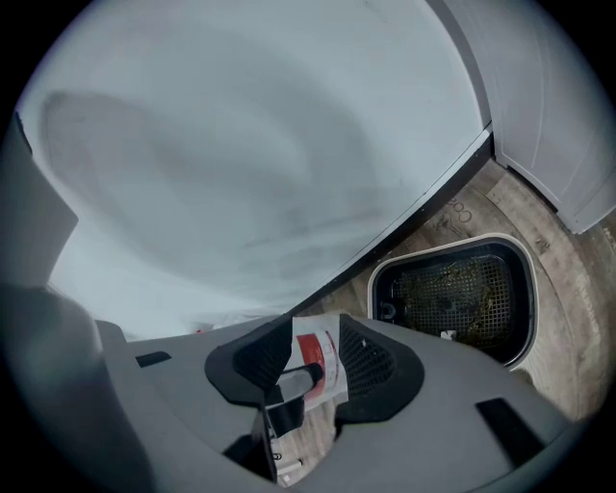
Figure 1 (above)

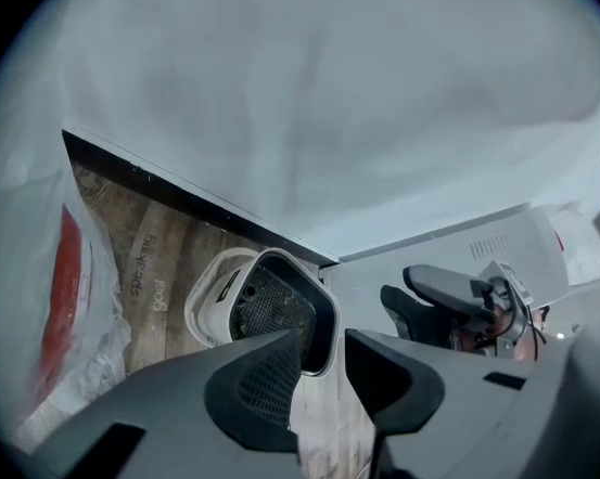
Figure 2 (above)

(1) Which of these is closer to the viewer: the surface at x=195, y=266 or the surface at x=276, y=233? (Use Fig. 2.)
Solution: surface at x=195, y=266
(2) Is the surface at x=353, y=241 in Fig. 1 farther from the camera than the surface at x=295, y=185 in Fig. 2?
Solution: Yes
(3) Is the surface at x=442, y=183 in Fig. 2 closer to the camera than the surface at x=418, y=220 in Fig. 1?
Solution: Yes
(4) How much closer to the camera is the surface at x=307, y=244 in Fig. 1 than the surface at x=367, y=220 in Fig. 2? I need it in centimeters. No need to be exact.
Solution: 5
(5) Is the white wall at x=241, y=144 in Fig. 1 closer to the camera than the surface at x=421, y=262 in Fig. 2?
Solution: Yes
